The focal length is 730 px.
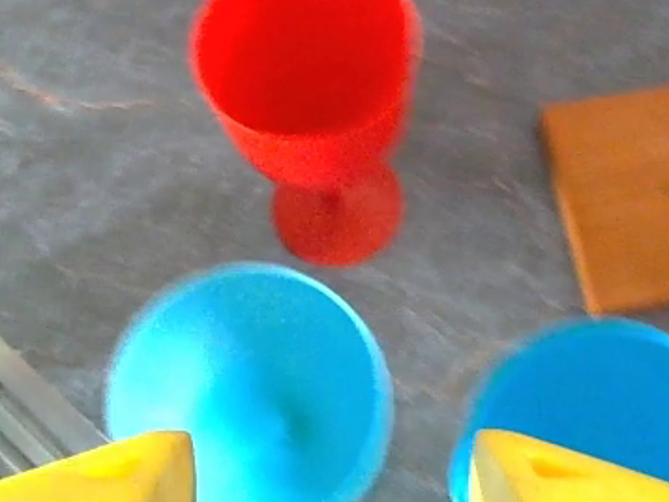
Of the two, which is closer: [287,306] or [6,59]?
[287,306]

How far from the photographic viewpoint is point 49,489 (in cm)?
7.6

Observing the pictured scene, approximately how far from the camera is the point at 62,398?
40.1cm

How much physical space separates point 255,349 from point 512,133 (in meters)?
0.229

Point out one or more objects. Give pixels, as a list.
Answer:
- red wine glass [304,75]
- light blue glass [252,394]
- darker blue glass [617,413]

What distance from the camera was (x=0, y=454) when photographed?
1.295 ft

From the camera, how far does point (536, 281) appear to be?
397 millimetres

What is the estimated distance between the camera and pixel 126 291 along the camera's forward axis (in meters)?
0.416

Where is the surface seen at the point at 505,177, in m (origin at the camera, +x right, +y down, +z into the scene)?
(0.098, -0.043, 0.417)

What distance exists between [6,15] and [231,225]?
0.230m

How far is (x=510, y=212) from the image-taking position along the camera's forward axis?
41.0cm

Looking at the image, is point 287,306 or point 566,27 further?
point 566,27

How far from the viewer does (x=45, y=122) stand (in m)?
0.457

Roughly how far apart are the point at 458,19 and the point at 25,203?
0.291 meters

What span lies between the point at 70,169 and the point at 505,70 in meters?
0.273

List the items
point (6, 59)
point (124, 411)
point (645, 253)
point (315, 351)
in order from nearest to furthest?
point (124, 411) < point (315, 351) < point (645, 253) < point (6, 59)

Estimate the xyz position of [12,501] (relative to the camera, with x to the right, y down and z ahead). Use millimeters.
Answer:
(-32, 24, 74)

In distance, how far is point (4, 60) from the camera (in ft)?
1.561
